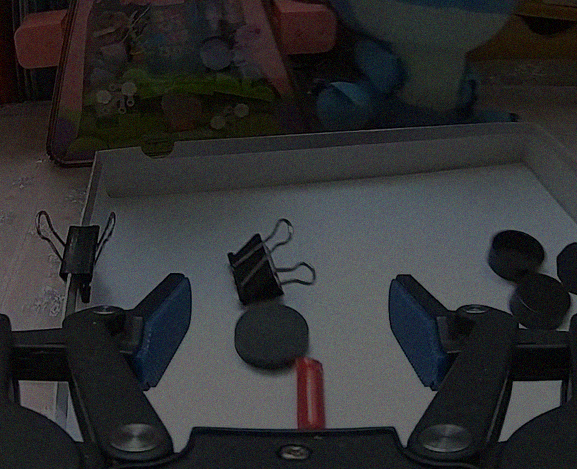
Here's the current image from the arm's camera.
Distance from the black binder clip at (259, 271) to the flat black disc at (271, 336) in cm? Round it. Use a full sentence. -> The flat black disc at (271, 336) and the black binder clip at (259, 271) sit about 4 centimetres from each other.
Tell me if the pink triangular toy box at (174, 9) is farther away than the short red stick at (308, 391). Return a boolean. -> true
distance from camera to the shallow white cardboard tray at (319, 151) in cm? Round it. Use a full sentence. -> From the look of it, the shallow white cardboard tray at (319, 151) is 33 centimetres from the camera.
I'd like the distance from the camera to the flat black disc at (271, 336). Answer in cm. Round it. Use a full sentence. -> The photo places the flat black disc at (271, 336) at a depth of 23 centimetres.
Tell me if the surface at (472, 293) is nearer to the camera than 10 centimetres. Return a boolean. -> false
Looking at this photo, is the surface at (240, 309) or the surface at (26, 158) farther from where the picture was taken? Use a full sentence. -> Between the surface at (240, 309) and the surface at (26, 158), the more distant from the lens is the surface at (26, 158).
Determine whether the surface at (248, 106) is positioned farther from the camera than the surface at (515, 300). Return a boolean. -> true
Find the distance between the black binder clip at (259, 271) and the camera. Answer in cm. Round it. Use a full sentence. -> Seen from the camera, the black binder clip at (259, 271) lies at a depth of 26 centimetres.
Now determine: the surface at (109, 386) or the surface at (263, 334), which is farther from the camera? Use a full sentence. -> In this photo, of the surface at (109, 386) and the surface at (263, 334), the more distant one is the surface at (263, 334).
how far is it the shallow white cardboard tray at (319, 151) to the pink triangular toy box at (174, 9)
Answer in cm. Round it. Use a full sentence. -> The pink triangular toy box at (174, 9) lies at a distance from the shallow white cardboard tray at (319, 151) of about 13 centimetres.
